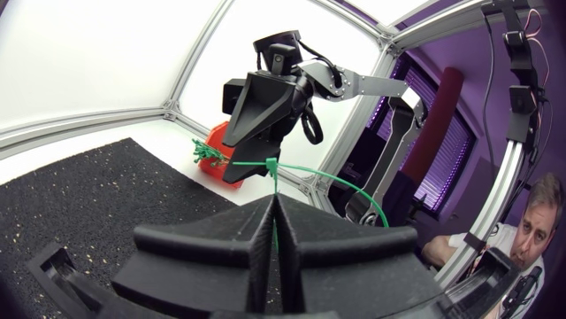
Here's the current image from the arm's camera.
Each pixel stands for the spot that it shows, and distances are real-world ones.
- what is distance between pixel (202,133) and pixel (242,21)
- Roughly 502 mm.
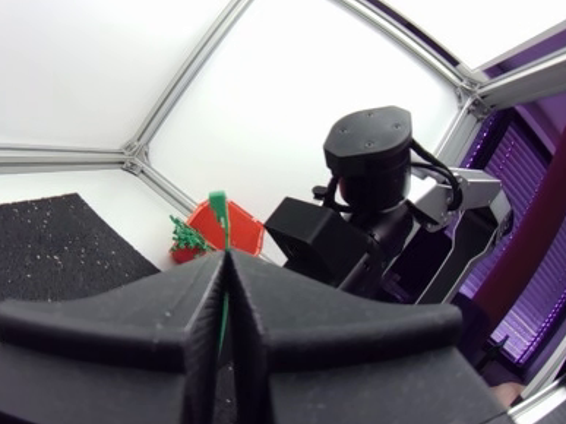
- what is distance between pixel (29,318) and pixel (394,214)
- Roughly 263 mm.
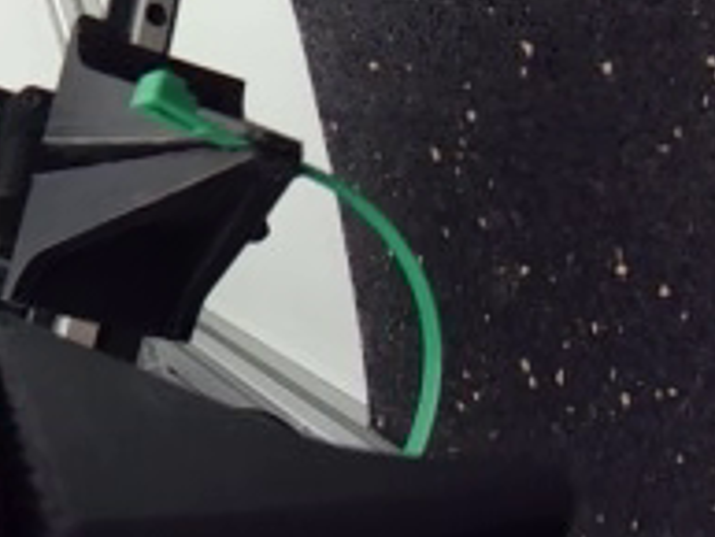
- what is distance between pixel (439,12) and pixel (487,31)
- Roughly 28 mm.
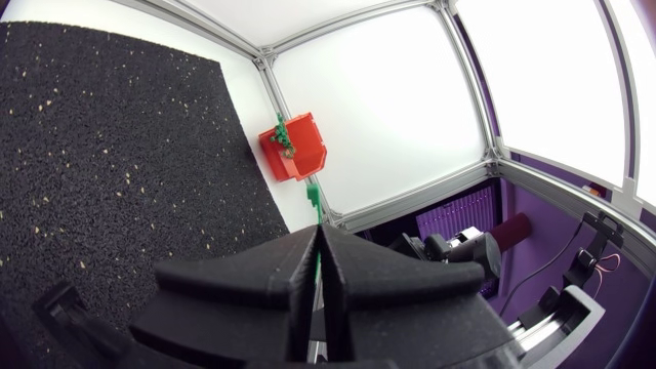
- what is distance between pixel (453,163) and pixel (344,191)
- Roughly 460 mm.
